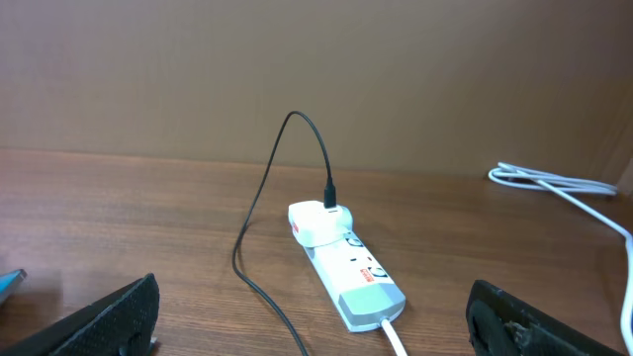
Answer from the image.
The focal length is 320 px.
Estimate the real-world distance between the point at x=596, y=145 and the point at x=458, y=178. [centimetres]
25.5 cm
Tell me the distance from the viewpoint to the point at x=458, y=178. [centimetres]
62.0 cm
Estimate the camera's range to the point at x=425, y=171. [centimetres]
63.6 cm
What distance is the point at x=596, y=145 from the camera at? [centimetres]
59.0 cm
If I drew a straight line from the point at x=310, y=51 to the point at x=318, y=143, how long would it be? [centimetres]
16.9 cm
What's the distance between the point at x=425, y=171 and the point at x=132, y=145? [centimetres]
59.7 cm
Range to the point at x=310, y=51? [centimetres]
55.3 cm
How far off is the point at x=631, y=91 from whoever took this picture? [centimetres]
54.6 cm
